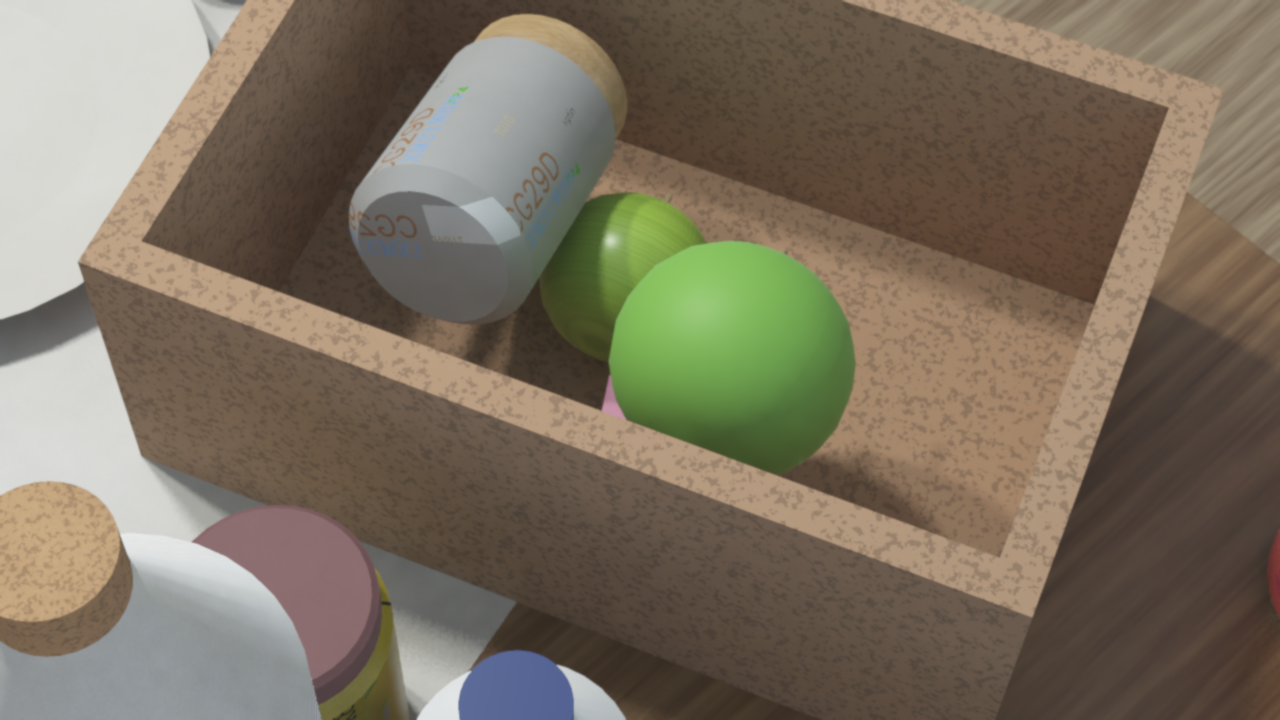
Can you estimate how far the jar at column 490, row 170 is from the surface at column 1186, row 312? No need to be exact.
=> 270 mm
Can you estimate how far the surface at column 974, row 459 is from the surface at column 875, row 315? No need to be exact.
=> 66 mm
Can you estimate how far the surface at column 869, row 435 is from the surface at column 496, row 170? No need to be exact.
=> 169 mm
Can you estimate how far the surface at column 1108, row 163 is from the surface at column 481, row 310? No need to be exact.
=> 212 mm
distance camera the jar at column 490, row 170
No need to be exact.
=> 753 mm
